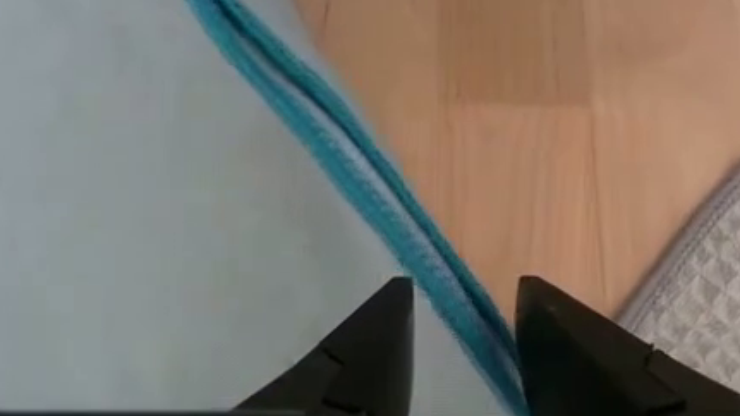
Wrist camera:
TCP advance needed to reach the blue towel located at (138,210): 5.7 cm
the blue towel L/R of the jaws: left
